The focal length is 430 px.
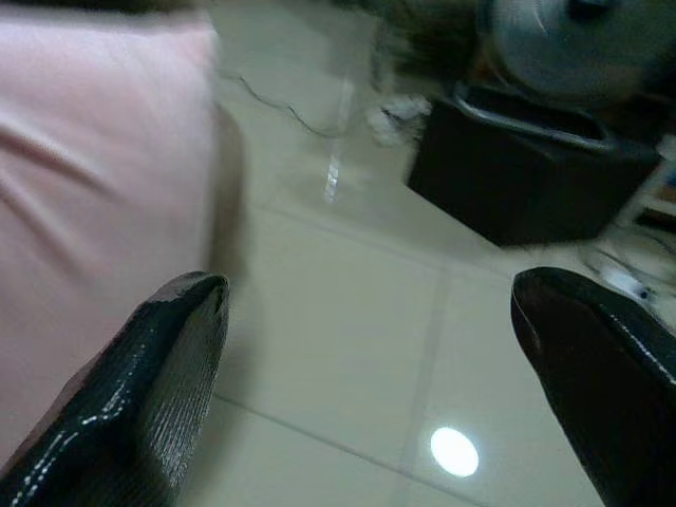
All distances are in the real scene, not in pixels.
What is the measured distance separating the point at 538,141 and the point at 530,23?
0.880ft

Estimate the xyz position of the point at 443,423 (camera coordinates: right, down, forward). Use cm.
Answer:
(22.0, 35.3, 86.5)

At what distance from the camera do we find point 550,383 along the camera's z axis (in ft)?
0.290

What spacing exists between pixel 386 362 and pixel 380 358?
0.57 inches

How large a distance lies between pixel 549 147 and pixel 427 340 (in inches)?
22.27

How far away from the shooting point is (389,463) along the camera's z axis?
2.623 ft

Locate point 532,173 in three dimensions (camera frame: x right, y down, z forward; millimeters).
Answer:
(503, -187, 1086)

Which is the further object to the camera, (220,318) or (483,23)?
(483,23)

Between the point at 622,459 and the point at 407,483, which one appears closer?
the point at 622,459

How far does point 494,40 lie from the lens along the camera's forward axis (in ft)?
3.465

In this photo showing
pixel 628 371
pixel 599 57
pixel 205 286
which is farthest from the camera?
pixel 599 57

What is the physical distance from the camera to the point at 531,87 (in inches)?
41.37

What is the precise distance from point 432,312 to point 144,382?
40.60 inches

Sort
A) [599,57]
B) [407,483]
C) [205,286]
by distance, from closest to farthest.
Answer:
[205,286], [407,483], [599,57]

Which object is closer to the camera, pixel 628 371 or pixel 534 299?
pixel 628 371

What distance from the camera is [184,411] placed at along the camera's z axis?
2.88 inches

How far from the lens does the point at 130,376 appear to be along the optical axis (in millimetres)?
61

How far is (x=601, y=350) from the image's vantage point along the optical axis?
7.1 centimetres

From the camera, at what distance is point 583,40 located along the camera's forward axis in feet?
3.124

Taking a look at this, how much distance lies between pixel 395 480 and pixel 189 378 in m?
0.821

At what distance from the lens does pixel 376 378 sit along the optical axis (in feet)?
2.993

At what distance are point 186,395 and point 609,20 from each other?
1.162 meters

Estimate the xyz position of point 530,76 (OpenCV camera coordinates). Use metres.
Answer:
(0.477, -0.415, 1.040)
